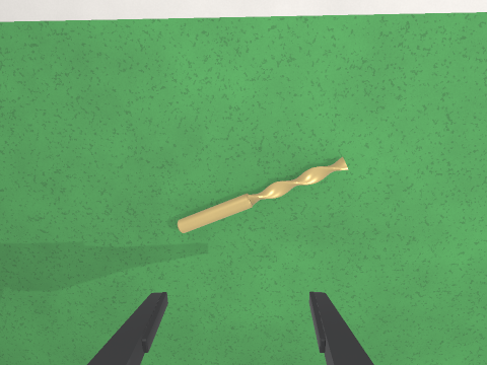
* **fingertip plane to the drill bit near (253,199):** 0.051 m
* **TCP aim correction toward the drill bit near (253,199):** right 0.006 m, up 0.029 m
* **point (226,215) up/down offset (gripper frame):** up 0.019 m
* **end effector lateral offset to point (69,239):** left 0.115 m
* **point (226,215) L-R distance from jaws:** left 0.010 m
* **approach-axis distance from fingertips to point (69,239):** 0.064 m
* **remaining end effector advance to point (226,215):** 0.051 m
